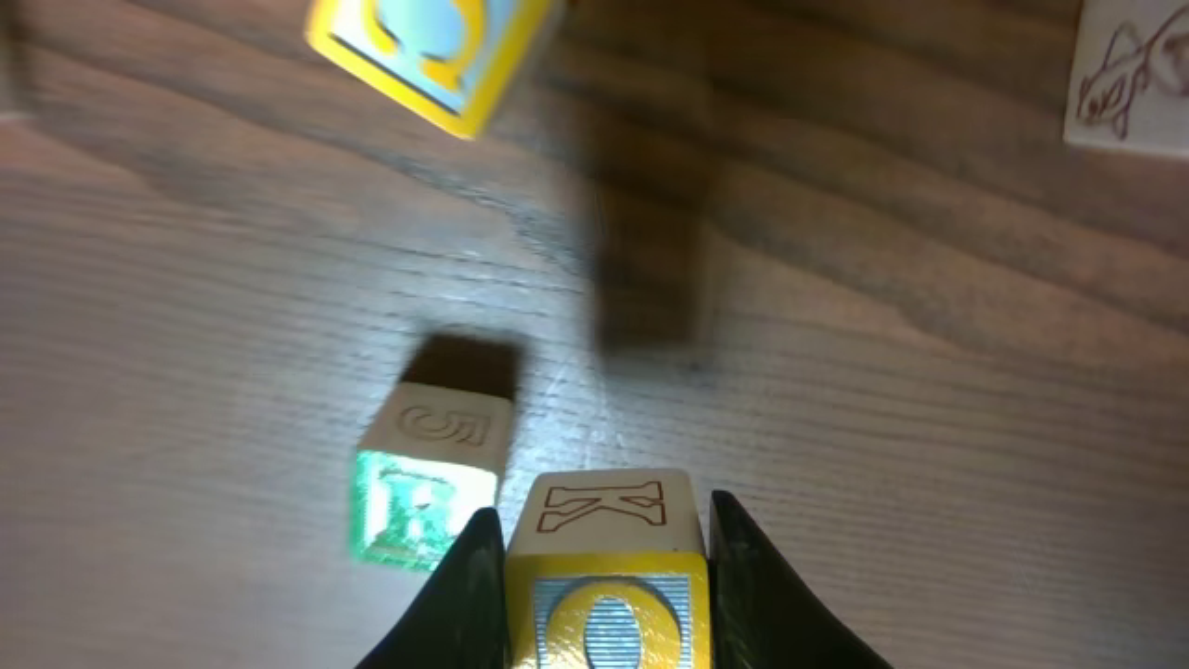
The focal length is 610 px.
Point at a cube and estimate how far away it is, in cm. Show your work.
Pixel: (604, 573)
Edges: (506, 569), (706, 569)
Apparent size = 706 − 506 = 200 px
True size ≈ 2.7 cm
Depth = focal length × true size ÷ apparent size = 610 × 2.7 ÷ 200 = 8.2 cm
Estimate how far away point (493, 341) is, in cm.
14.4
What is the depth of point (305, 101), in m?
0.124
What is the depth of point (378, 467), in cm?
12.3
